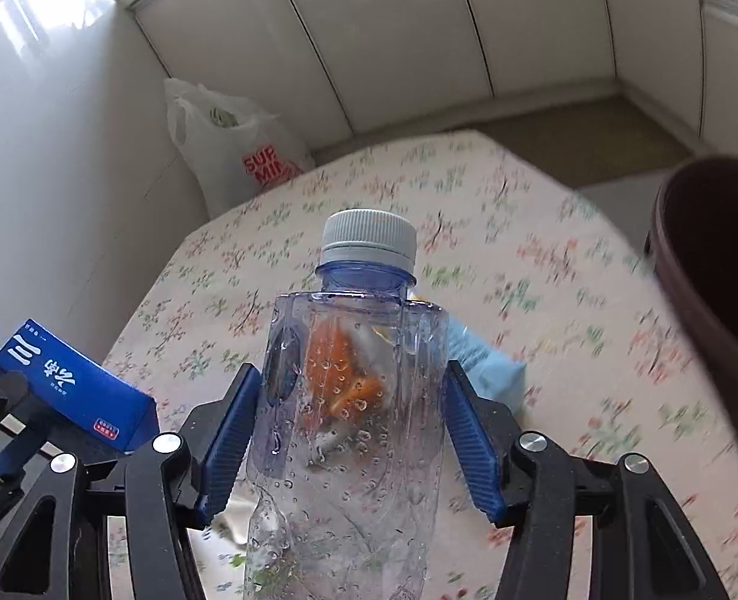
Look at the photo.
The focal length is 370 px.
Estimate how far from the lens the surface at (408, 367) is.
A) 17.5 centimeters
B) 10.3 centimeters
B
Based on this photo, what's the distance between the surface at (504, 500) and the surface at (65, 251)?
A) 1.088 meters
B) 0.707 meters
B
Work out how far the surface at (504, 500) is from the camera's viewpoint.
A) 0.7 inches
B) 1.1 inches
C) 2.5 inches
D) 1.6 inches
C
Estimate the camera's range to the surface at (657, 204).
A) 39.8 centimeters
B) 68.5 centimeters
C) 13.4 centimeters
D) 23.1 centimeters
D
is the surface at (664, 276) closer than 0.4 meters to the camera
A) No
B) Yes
B
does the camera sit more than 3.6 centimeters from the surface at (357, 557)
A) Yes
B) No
A
